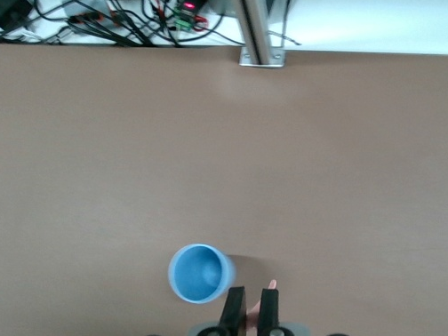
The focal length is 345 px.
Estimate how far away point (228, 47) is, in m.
0.67
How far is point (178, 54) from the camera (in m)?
0.67
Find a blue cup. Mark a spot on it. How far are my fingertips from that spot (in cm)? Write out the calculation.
Where the fingertips would meet: pixel (253, 307), depth ~ 16.4 cm
Blue cup: pixel (200, 274), depth ~ 53.3 cm
Ahead = object depth - fingertip depth = 53.3 - 16.4 = 36.9 cm
Right of the fingertips ~ -10.6 cm
Down from the fingertips ~ 8.4 cm
Distance = sqrt(ahead**2 + right**2 + down**2) = sqrt(36.9**2 + (-10.6)**2 + 8.4**2) = 39.3 cm
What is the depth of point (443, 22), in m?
0.63
